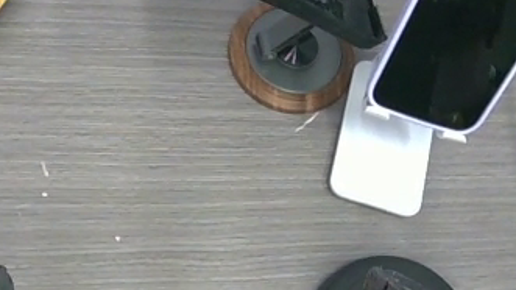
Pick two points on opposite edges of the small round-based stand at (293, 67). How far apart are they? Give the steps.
Actual span: about 9.1 cm
Edges: (231, 37), (344, 93)
Apparent span = sqrt((344 - 231)^2 + (93 - 37)^2) = 126 px
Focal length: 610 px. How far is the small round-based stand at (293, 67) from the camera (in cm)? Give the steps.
Depth = focal length * actual span / apparent span = 610 * 9.1 / 126 = 44.1 cm
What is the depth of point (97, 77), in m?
0.425
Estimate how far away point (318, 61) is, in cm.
44.0
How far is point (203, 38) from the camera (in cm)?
44.5
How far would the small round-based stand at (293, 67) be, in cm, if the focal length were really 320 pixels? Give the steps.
Depth = focal length * actual span / apparent span = 320 * 9.1 / 126 = 23.1 cm
